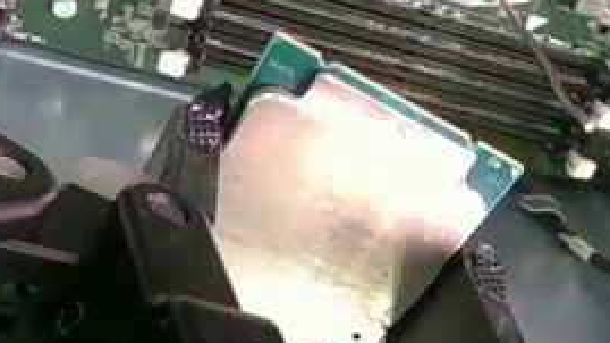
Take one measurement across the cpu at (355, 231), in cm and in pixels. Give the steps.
Actual size ≈ 4.2 cm
Edge pixels: (220, 155), (434, 275)
Size in the image = √((434 - 220)² + (275 - 155)²) = 245 px
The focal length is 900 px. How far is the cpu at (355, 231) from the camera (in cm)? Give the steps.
Distance from the camera = focal length · actual size / size in the image = 900 · 4.2 / 245 = 15.4 cm
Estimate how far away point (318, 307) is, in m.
0.155
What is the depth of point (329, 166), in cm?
14.5
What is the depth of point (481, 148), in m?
0.149
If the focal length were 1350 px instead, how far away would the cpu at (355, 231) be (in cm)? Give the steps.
Distance from the camera = focal length · actual size / size in the image = 1350 · 4.2 / 245 = 23.1 cm
